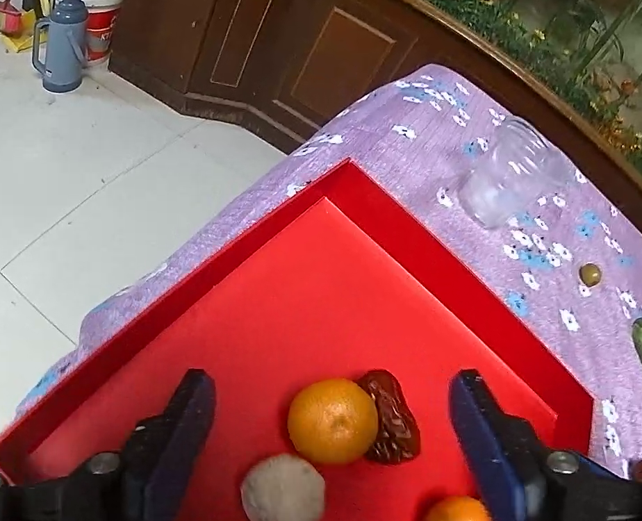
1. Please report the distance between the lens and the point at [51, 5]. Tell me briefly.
About 1249 millimetres from the camera.
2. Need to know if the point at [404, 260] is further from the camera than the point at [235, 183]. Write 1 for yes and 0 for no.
0
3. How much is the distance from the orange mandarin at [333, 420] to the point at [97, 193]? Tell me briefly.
Around 1190 millimetres, point to point.
